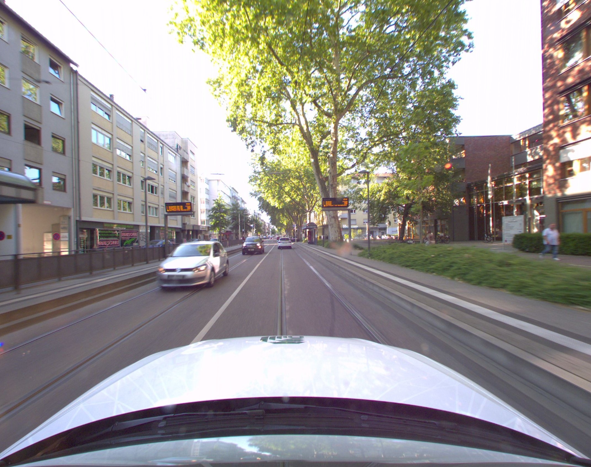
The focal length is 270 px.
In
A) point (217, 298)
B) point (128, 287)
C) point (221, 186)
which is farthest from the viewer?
point (221, 186)

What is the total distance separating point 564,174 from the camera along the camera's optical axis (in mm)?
16564

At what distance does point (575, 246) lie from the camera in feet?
45.6

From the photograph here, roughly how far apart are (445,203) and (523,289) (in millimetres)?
29326

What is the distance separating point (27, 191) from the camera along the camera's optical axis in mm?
5851

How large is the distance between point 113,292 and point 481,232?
133 ft

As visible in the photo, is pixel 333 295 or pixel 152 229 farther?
pixel 152 229

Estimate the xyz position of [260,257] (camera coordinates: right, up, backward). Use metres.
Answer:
(-2.59, -1.75, -19.26)

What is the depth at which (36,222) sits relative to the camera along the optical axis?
19.5m

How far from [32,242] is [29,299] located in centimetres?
2054

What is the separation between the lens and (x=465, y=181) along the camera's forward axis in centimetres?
3573

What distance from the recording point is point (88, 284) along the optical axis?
6.88 m

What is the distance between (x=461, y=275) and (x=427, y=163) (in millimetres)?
4988

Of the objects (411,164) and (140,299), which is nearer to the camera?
(140,299)

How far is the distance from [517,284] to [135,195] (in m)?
32.5

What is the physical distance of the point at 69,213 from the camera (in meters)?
19.6

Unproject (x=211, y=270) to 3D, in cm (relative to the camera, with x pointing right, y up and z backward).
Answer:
(-272, -115, -838)

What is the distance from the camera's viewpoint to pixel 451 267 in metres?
7.61

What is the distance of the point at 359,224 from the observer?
71957 millimetres

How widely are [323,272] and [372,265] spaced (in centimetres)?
195

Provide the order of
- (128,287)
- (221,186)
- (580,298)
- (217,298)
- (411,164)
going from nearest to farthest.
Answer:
(580,298), (217,298), (128,287), (411,164), (221,186)

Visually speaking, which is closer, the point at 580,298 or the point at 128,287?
the point at 580,298

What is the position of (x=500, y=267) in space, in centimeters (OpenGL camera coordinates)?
(467, -77, -645)
